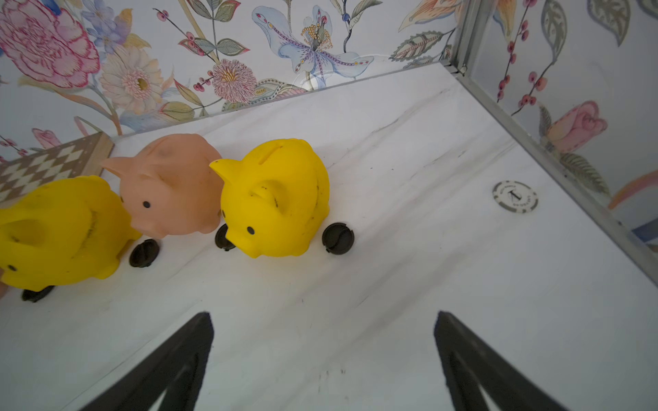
whats the distance to the round chip at 515,196 from the gripper fingers
a. 276 mm b. 142 mm
a
